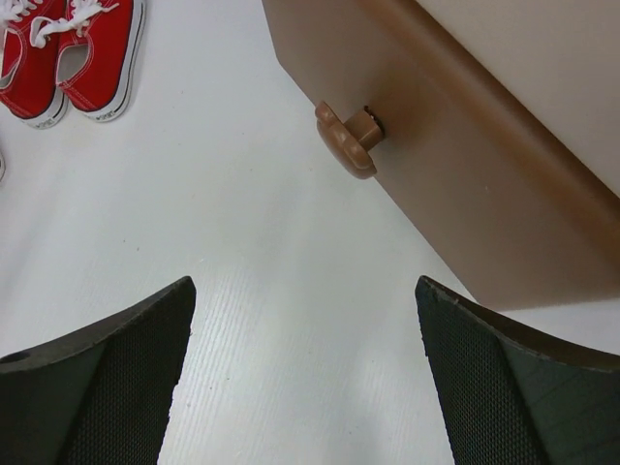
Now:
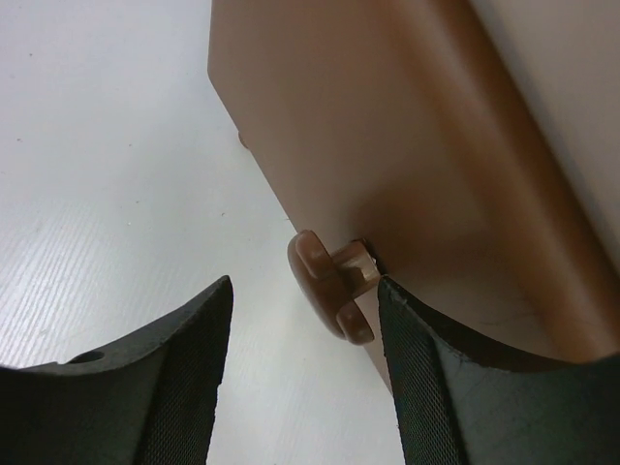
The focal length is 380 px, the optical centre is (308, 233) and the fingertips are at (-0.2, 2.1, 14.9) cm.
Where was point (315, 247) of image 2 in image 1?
[324, 109]
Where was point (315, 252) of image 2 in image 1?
[324, 112]
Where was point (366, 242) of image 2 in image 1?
[369, 109]
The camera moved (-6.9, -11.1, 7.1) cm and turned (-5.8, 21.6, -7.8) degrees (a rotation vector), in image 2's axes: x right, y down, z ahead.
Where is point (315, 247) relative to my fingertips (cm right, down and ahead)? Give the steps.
Match in image 1: (324, 109)
Lens distortion: small
With the camera's turn undone = (324, 109) rotated by (5.8, -21.6, 7.8) degrees = (195, 50)
Parallax in y = 50 - 247 = -197 px
Pixels from centre = 50 - 233 = -183 px
Depth = (focal length * move down - pixels from centre * move ahead) / parallax = (380 * (-11.1) - (-183) * 7.1) / (-197) = (-4218 - (-1299.3)) / (-197) = -2918.7 / (-197) = 14.8 cm
Right of the camera = (x - centre x) * depth / focal length = (315 - 308) * 14.8 / 380 = 0.3 cm
Down from the camera = (y - centre y) * depth / focal length = (247 - 233) * 14.8 / 380 = 0.5 cm
Offset = (right, down, depth) - fingertips = (0.3, 0.5, 14.8) - (-0.2, 2.1, 14.9) = (0.5, -1.6, -0.1) cm
Is that point where the fingertips would close? maybe
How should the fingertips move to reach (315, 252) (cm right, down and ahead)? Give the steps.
Match in image 1: (324, 112)
Lens distortion: small
With the camera's turn undone = (324, 112) rotated by (5.8, -21.6, 7.8) degrees = (195, 54)
Parallax in y = 54 - 252 = -198 px
Pixels from centre = 54 - 233 = -179 px
Depth = (focal length * move down - pixels from centre * move ahead) / parallax = (380 * (-11.1) - (-179) * 7.1) / (-198) = (-4218 - (-1270.9)) / (-198) = -2947.1 / (-198) = 14.9 cm
Right of the camera = (x - centre x) * depth / focal length = (315 - 308) * 14.9 / 380 = 0.3 cm
Down from the camera = (y - centre y) * depth / focal length = (252 - 233) * 14.9 / 380 = 0.7 cm
Offset = (right, down, depth) - fingertips = (0.3, 0.7, 14.9) - (-0.2, 2.1, 14.9) = (0.5, -1.4, 0.0) cm
Is that point where the fingertips would close? maybe
